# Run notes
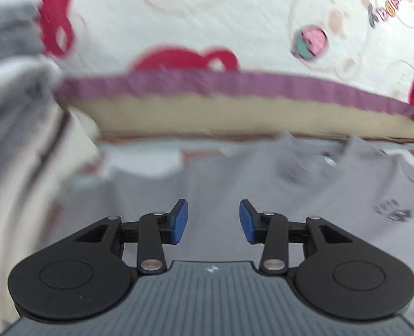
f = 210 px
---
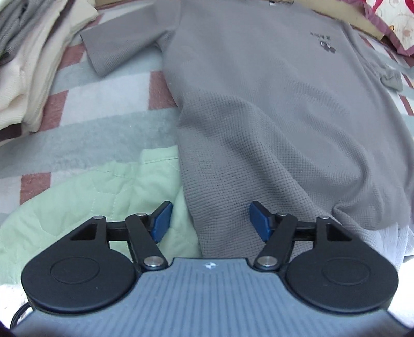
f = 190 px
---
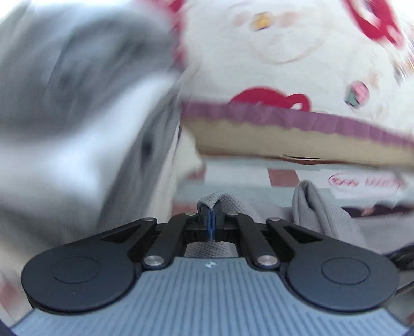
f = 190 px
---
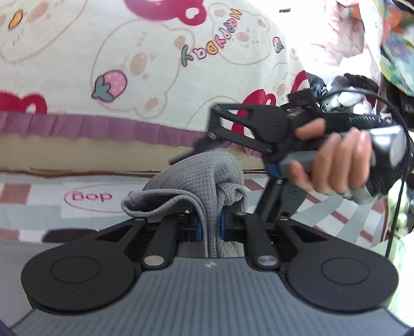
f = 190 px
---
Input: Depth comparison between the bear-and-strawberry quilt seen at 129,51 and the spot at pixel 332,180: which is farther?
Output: the bear-and-strawberry quilt seen at 129,51
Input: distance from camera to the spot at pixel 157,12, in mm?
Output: 318 millimetres
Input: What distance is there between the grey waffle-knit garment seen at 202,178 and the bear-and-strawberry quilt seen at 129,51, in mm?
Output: 369 millimetres
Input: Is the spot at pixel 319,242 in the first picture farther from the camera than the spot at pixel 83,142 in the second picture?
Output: no
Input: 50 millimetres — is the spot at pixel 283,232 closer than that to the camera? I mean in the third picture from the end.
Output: no
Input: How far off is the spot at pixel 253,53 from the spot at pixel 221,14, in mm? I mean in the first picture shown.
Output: 97 millimetres
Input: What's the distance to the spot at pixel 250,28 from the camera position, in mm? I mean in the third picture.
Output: 341 millimetres
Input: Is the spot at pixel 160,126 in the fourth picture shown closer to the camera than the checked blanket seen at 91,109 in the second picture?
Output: no
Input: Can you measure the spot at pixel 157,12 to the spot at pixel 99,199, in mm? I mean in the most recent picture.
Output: 421 millimetres
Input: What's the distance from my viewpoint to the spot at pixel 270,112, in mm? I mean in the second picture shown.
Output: 194 millimetres
